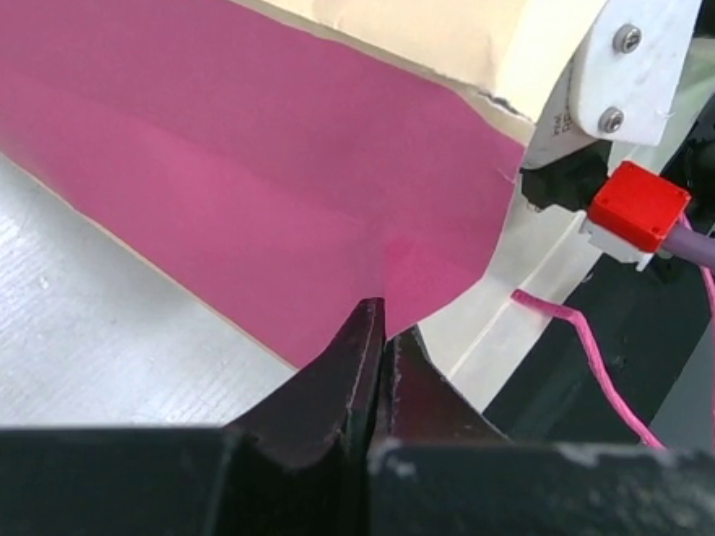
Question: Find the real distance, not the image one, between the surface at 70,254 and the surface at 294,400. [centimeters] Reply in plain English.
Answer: 24.7 centimetres or so.

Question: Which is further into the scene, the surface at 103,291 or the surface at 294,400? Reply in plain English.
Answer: The surface at 103,291 is more distant.

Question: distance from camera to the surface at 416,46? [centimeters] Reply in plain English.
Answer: I'd estimate 9.9 centimetres.

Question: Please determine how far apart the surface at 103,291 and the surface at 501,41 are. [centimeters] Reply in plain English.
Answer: That's roughly 26.0 centimetres.

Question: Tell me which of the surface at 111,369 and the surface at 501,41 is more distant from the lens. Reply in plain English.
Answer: The surface at 111,369 sits farther back.

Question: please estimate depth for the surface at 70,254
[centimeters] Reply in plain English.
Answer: The depth is 30.3 centimetres.

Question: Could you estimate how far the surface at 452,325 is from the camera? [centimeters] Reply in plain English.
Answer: Estimated at 38.3 centimetres.

